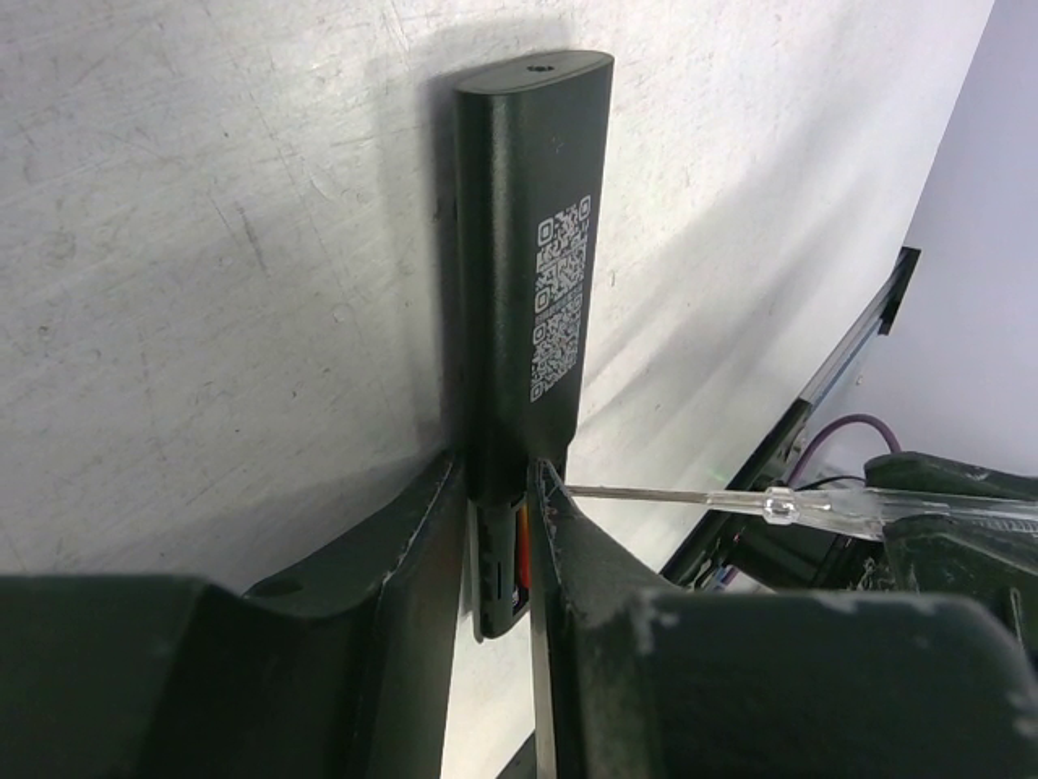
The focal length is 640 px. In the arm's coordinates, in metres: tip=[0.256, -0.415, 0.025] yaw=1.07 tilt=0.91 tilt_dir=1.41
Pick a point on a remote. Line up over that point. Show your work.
Remote: at (529, 244)
Spot straight below the gripper: (494, 470)
Error right in the picture ≈ 0.001 m
Error up in the picture ≈ 0.058 m
Picture right, in the arm's axes = (cos(yaw), sin(yaw)) = (cos(1.07), sin(1.07)) = (0.480, 0.877)
Picture up, in the arm's axes = (-sin(yaw), cos(yaw)) = (-0.877, 0.480)
Move = error right × picture right + error up × picture up = 0.001 × (0.480, 0.877) + 0.058 × (-0.877, 0.480) = (-0.050, 0.029) m
Target = tip + move = (0.256, -0.415) + (-0.050, 0.029) = (0.206, -0.386) m
Length of the move = √((-0.050)² + 0.029²) = 0.058 m
Already lined up (within 0.02 m)? 0.058 ≥ 0.02, so no
